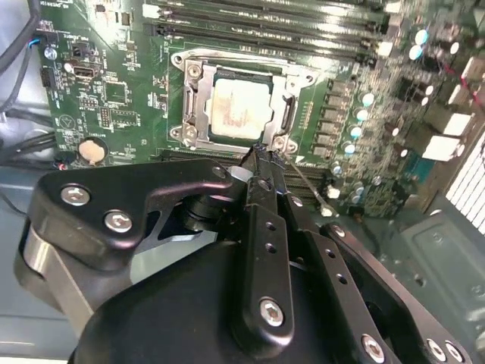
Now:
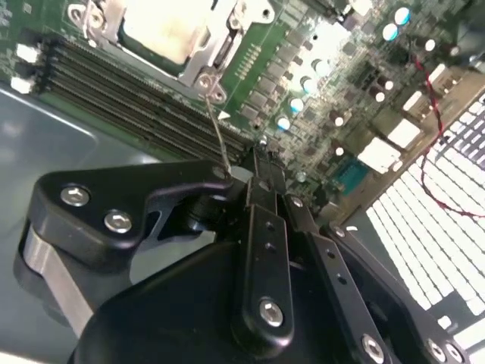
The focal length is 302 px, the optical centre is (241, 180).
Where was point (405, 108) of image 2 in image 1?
[449, 101]
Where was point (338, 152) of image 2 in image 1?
[403, 154]
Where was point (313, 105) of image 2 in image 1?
[368, 125]
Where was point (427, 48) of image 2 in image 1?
[453, 52]
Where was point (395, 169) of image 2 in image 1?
[459, 154]
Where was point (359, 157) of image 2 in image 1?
[423, 155]
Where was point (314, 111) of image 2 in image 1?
[370, 129]
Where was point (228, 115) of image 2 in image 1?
[303, 157]
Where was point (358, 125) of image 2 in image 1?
[412, 125]
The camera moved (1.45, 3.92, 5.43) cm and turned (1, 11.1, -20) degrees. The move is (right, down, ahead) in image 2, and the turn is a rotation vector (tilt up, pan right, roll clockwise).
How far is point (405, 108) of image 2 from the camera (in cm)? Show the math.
In image 1: (449, 101)
Lens distortion: small
With the camera's turn undone = (449, 101) rotated by (-1, -11.1, 20) degrees = (384, 173)
Shift in y = 173 - 108 = 65 px
Pixels from centre = 173 - 180 = -7 px
Depth = (focal length × move down - pixels from centre × move ahead) / shift = (302 × 3.92 - (-7) × 5.43) / 65 = (1183.84 - (-38.01)) / 65 = 1221.85 / 65 = 18.8 cm
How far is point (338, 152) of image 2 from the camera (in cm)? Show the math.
In image 1: (403, 154)
Lens distortion: small
With the camera's turn undone = (403, 154) rotated by (-1, -11.1, 20) degrees = (333, 204)
Shift in y = 204 - 152 = 52 px
Pixels from centre = 204 - 180 = 24 px
Depth = (focal length × move down - pixels from centre × move ahead) / shift = (302 × 3.92 - 24 × 5.43) / 52 = (1183.84 - 130.32) / 52 = 1053.52 / 52 = 20.3 cm
